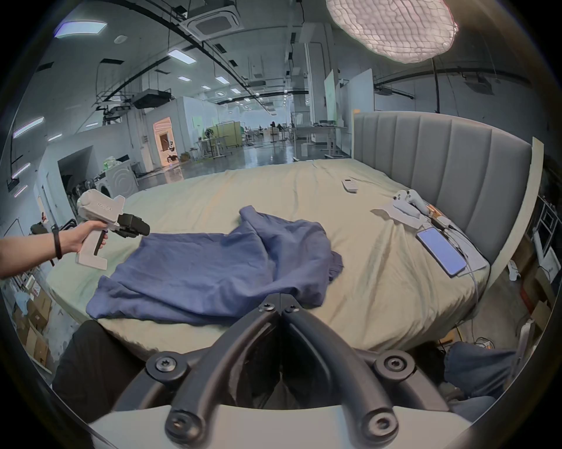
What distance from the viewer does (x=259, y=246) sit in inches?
13.99

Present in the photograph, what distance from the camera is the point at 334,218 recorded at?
1.524 feet

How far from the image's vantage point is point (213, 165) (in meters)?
4.296

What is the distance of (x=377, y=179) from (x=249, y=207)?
611 mm

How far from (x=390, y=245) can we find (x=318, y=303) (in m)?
0.235

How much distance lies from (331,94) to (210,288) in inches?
178.11

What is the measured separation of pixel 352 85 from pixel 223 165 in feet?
11.948

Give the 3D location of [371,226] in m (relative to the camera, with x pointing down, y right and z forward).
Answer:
(0.004, 0.249, 0.415)

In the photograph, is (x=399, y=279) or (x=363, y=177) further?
(x=363, y=177)

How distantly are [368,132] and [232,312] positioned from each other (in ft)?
3.598

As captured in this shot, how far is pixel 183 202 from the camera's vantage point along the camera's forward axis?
0.696 m

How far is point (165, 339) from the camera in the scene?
19.4cm

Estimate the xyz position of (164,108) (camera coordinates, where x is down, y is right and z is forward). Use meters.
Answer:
(-4.937, -4.926, 4.745)

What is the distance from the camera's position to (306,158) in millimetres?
3465

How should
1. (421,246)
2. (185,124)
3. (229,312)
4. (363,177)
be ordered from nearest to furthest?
(229,312) < (421,246) < (363,177) < (185,124)

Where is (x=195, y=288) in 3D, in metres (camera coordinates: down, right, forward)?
(0.127, -0.171, 0.287)

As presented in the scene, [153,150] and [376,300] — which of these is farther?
[153,150]

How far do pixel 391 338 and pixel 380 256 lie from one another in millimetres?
181

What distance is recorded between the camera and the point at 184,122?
16.896 ft

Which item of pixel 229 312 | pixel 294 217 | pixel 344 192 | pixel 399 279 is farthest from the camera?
pixel 344 192

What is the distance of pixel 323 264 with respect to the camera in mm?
287

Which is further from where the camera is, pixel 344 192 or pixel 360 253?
pixel 344 192

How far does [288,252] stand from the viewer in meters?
0.324
